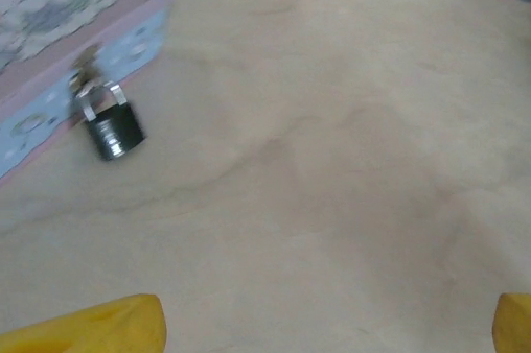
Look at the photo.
Prompt: how much do we translate the arm in the plane normal to the approach direction to target the blue tin near (60, 46)
Reply in plain English.
Response: Needs 5.5 inches left and 1.3 inches up to point at the blue tin near (60, 46).

Prompt: With respect to the gripper, is the padlock near (112, 126) located on the left or on the right? Tell me briefly.
Response: I'd say left.

Prompt: From the tips of the fingers, how far forward along the approach axis is the blue tin near (60, 46)? Tell me briefly.
Response: It's 5.9 inches.

Prompt: How far ahead of the fingertips, along the approach axis, is the padlock near (112, 126)? Tell me briefly.
Response: 6.8 inches in the pointing direction.

